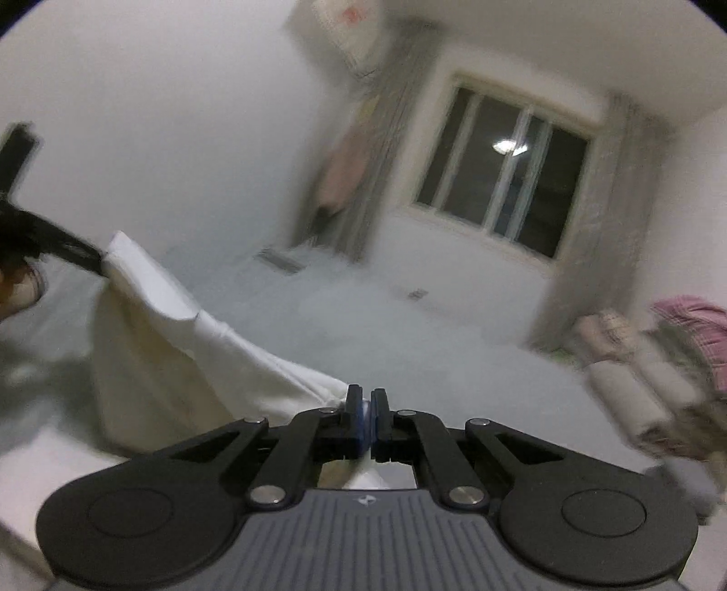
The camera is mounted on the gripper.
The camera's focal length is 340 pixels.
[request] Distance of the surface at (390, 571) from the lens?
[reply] 4 cm
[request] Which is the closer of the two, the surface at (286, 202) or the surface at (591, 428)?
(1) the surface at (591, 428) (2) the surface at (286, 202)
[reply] (1)
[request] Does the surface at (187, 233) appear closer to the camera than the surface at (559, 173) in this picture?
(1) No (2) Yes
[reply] (2)
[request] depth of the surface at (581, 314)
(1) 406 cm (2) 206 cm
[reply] (2)
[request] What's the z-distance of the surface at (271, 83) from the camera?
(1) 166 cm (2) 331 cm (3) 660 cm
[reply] (1)
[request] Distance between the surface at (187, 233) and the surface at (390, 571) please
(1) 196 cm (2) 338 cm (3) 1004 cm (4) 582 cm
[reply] (1)
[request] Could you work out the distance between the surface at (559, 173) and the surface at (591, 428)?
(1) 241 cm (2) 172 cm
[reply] (1)
